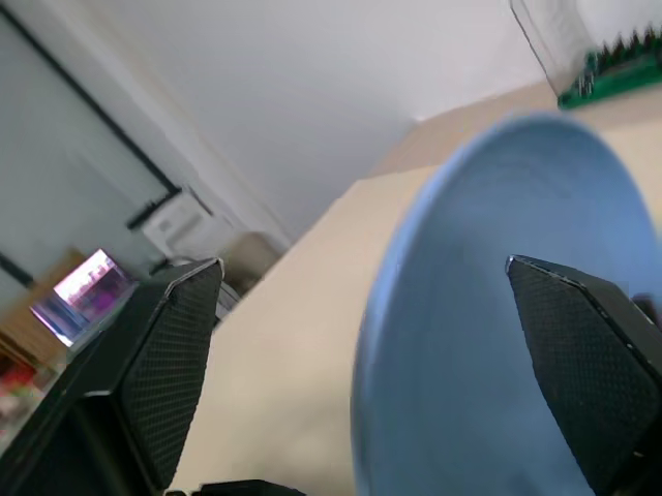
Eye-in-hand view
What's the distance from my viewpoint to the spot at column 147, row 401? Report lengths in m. Roughly 0.062 m from the viewpoint.
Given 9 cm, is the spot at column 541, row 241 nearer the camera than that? Nope
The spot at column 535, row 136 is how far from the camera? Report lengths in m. Close to 0.136 m.
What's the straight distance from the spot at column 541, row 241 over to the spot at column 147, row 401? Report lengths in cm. My estimate is 13.6 cm.
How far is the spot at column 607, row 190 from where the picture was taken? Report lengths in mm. Close to 164 mm.
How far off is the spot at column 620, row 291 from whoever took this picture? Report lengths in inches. Depth: 2.8 in.
